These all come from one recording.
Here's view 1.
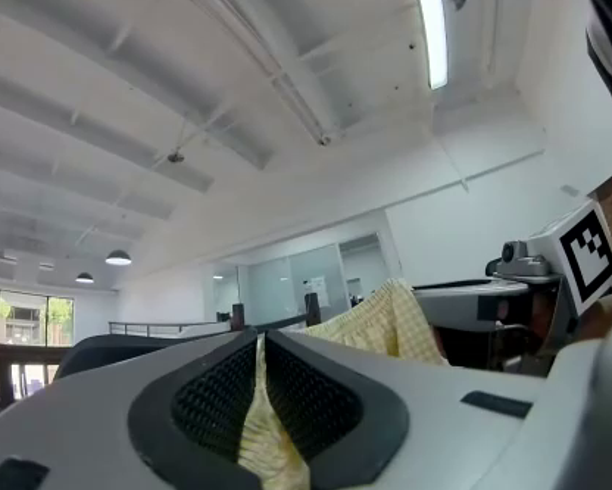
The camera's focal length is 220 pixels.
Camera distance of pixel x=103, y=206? 3.62 m
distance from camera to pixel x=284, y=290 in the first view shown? 5.79 m
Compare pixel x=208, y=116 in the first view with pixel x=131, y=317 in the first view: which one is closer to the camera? pixel x=208, y=116 in the first view
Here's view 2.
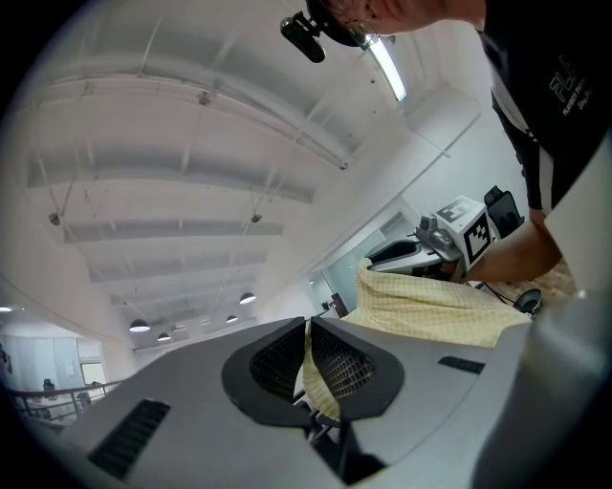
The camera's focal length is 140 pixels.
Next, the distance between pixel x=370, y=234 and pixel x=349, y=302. 2.90 m
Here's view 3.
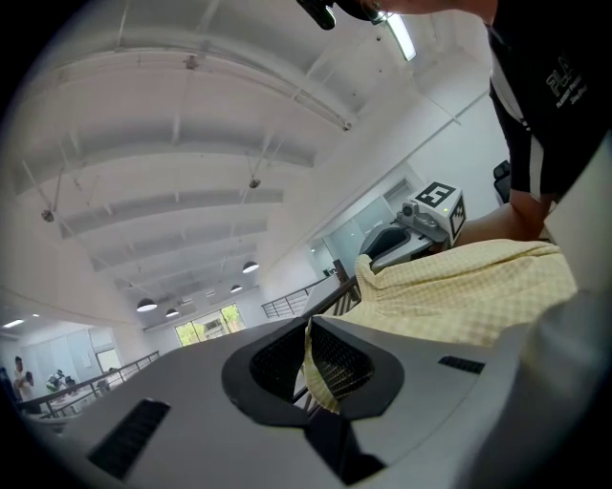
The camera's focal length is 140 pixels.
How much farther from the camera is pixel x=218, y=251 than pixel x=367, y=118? 2.48 m
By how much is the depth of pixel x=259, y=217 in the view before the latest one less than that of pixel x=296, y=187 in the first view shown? 1.16 m
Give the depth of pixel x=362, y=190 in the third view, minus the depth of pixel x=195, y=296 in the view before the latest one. -1.43 m
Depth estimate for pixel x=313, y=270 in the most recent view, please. 4.96 m
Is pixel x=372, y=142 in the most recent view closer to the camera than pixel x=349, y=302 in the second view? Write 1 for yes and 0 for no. 1
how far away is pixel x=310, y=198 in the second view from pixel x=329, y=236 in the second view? 1.18 m
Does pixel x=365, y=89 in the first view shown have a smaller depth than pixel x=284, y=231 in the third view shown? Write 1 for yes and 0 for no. 1
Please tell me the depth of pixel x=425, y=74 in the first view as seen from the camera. 2.52 m
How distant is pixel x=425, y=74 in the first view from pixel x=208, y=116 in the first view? 3.21 m
